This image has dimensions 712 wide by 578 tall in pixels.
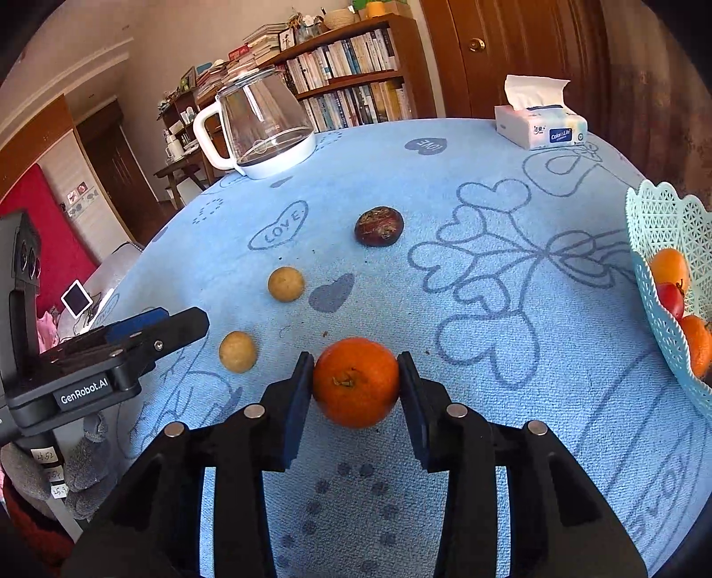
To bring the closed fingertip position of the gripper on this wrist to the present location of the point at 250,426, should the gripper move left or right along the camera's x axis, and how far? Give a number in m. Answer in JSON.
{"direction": "left", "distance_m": 0.031}

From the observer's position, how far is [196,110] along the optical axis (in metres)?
1.849

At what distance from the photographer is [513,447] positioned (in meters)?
0.062

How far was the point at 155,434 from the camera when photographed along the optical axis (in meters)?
0.143

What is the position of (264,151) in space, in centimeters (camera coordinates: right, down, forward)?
(-14.3, -22.5, 38.5)

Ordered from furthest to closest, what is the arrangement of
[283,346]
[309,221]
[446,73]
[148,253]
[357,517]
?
1. [446,73]
2. [148,253]
3. [309,221]
4. [283,346]
5. [357,517]

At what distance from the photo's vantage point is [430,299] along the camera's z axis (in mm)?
169

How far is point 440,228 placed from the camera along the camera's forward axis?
21.3 cm

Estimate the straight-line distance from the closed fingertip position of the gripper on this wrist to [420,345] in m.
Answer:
0.043

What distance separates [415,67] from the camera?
0.847 m

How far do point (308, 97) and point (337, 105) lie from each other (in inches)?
7.05

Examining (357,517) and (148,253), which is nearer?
(357,517)

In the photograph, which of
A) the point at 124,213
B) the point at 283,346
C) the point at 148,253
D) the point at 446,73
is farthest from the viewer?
the point at 124,213

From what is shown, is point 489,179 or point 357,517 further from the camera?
point 489,179

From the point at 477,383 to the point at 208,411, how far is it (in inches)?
6.52

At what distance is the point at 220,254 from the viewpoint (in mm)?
282

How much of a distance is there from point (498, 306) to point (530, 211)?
0.376 feet

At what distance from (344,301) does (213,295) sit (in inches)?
5.31

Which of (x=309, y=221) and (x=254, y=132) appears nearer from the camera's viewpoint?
(x=309, y=221)

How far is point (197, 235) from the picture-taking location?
1.093 ft

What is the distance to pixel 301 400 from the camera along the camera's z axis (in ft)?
0.310

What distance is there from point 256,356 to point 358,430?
84mm

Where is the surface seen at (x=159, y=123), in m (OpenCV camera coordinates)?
(-2.475, -2.144, 2.339)

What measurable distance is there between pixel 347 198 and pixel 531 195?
0.192 m

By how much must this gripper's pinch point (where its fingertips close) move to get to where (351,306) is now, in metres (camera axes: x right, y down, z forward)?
(-0.002, -0.027, 0.056)

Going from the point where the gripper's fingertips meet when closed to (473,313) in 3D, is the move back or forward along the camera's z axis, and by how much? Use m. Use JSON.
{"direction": "forward", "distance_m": 0.024}

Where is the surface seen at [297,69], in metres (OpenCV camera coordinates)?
(-0.292, -1.155, 1.056)
